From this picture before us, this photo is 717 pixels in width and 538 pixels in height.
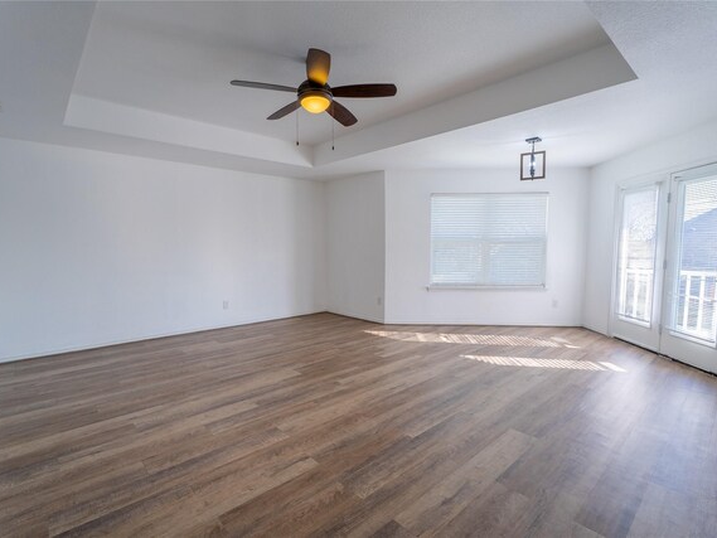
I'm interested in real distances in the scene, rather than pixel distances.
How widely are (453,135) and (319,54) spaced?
1.90m

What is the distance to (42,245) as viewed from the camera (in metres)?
3.97

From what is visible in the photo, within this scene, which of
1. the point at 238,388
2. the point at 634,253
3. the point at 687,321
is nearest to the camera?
the point at 238,388

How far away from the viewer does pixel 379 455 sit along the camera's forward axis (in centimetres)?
215

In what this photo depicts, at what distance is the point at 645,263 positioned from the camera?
4.32 m

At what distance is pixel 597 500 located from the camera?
1.79 m

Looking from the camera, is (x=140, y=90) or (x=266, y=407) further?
(x=140, y=90)

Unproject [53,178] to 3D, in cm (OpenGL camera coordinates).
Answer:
(-356, 106, -401)

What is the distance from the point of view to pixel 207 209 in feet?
17.1

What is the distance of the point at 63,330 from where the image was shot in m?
4.13

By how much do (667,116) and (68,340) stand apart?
22.4ft

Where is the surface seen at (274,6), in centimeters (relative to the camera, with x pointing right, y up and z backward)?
(-54, 167, -221)

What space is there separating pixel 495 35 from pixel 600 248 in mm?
3791

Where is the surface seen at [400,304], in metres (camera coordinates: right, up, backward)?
(0.67, -0.58, -5.65)

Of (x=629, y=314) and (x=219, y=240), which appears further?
(x=219, y=240)

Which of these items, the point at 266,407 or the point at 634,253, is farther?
the point at 634,253

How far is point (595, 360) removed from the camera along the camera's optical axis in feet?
12.7

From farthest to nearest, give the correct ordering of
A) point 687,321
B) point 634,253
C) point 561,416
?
point 634,253
point 687,321
point 561,416

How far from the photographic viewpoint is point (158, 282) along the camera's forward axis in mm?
4805

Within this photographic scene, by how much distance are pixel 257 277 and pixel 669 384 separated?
17.5ft

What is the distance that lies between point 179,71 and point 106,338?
11.2ft

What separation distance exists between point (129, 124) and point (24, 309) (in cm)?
242

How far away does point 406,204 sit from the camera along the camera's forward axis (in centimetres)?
557
